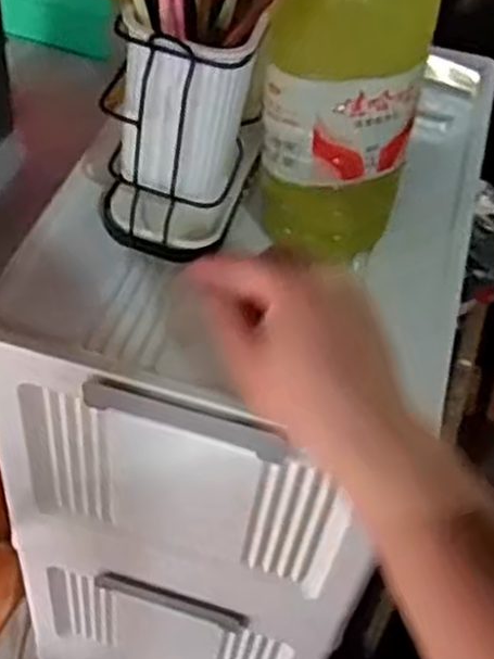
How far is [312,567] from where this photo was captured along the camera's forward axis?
629 millimetres

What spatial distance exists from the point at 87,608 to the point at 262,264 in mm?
487

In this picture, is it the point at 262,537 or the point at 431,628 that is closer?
the point at 431,628

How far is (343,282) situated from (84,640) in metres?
0.567

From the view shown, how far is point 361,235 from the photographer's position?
0.613m

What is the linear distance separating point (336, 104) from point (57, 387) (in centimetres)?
24.8

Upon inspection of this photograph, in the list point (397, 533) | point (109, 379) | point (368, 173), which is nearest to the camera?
point (397, 533)

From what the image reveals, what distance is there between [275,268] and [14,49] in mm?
653

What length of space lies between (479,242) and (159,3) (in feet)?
2.276

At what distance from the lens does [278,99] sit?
53.0 centimetres

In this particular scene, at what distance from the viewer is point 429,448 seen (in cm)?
40.5

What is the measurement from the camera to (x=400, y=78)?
1.732 ft

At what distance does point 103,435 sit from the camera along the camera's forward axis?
57.4 centimetres

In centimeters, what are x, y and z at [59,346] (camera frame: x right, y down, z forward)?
(-11.7, 1.1, 51.6)

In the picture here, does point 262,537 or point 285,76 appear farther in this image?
point 262,537

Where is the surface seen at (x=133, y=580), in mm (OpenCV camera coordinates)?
(-97, 214, 702)

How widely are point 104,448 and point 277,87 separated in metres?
0.267

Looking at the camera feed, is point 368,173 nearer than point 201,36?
No

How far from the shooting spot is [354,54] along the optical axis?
504 millimetres

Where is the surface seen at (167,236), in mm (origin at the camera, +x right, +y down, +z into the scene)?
(-54, -64, 576)

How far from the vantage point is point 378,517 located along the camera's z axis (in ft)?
1.362

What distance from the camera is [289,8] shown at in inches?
19.42

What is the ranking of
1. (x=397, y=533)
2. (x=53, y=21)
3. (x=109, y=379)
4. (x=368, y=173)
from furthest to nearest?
(x=53, y=21) → (x=368, y=173) → (x=109, y=379) → (x=397, y=533)
